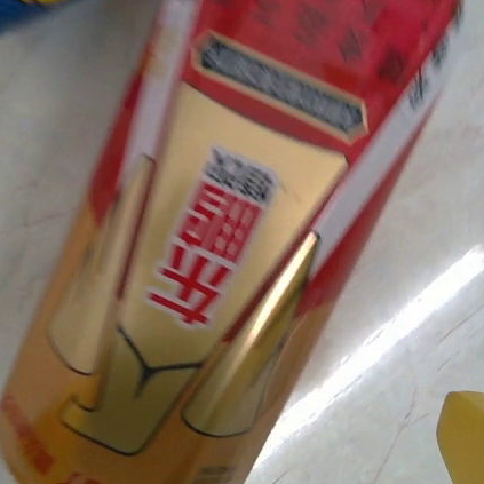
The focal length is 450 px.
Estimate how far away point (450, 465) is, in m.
0.091
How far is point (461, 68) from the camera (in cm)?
15.1
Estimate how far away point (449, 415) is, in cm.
9.0
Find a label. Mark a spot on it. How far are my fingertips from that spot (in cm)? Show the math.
Where the fingertips would meet: at (213, 417), depth ≈ 9.3 cm
Label: at (235, 189), depth ≈ 8.6 cm
Ahead = object depth − fingertip depth = 8.6 − 9.3 = -0.7 cm
Right of the fingertips ≈ 0.4 cm
Down from the fingertips ≈ -4.6 cm
Straight-line distance = √(ahead² + right² + down²) = √((-0.7)² + 0.4² + (-4.6)²) = 4.7 cm
